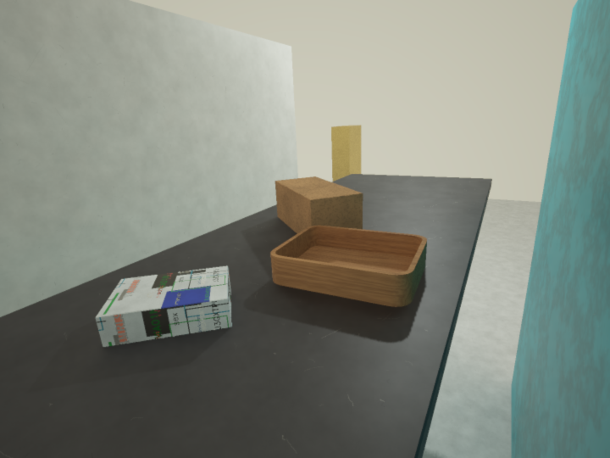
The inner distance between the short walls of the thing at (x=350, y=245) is 20.7 cm.
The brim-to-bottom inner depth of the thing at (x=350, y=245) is 4.0 cm.
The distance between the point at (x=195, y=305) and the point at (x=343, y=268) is 20.1 cm.
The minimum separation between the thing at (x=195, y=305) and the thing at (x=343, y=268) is 6.8 cm.
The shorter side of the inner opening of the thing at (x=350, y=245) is 15.8 cm.
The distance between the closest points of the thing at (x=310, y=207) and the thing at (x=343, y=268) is 0.7 cm.
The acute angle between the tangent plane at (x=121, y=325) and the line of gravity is 0°.
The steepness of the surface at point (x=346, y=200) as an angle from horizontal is 89°.
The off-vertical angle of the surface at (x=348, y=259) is 90°.
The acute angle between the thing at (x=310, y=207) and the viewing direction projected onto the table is 19°.
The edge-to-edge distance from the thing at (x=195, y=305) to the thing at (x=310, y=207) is 21.4 cm.
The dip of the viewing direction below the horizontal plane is 18°.
